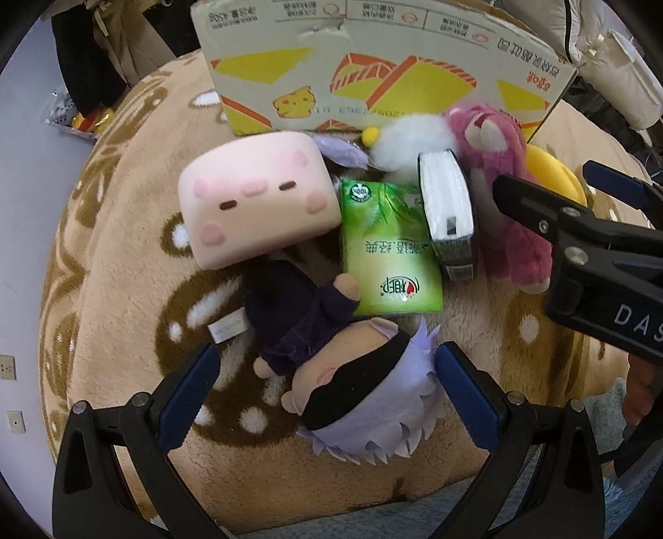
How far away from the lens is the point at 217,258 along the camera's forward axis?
10.3 centimetres

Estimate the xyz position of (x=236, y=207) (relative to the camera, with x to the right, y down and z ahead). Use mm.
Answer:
(-37, -25, 97)

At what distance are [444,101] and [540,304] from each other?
16.3 cm

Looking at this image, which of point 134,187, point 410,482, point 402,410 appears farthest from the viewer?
point 134,187

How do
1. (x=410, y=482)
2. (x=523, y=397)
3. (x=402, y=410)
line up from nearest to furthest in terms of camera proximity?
(x=523, y=397)
(x=402, y=410)
(x=410, y=482)

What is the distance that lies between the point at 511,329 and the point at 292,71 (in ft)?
0.72

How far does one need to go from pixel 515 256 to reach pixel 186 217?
0.17 metres

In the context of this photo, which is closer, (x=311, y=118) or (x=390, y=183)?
(x=390, y=183)

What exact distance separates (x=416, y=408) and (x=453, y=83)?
18.3 centimetres

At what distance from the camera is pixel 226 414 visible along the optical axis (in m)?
0.13

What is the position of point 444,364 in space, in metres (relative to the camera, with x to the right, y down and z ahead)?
(0.049, 0.040, 0.095)

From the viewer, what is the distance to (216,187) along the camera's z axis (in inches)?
3.79

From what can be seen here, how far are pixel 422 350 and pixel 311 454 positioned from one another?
94 mm

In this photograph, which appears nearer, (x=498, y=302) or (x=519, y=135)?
(x=519, y=135)

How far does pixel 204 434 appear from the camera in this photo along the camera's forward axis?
12.2 cm

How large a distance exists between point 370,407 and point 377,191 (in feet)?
0.35

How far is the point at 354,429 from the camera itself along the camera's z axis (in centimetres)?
8.9

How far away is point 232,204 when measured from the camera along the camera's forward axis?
0.317 feet

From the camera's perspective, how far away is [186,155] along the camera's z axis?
0.17 meters

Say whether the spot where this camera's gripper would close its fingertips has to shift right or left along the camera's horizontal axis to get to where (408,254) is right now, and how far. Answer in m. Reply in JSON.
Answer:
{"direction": "right", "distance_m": 0.040}

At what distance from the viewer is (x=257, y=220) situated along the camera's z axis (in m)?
0.10

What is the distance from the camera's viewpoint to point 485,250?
0.14 metres

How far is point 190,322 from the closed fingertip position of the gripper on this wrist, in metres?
0.08

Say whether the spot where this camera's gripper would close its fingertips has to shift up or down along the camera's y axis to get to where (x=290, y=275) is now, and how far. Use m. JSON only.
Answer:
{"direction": "up", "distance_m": 0.032}

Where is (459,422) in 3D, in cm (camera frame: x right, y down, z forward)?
(8.5, 9.8, 12.7)

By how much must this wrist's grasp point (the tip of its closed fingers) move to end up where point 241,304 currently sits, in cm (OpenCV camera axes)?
(-4.9, -1.5, 0.9)

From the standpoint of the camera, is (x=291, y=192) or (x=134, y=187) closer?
(x=291, y=192)
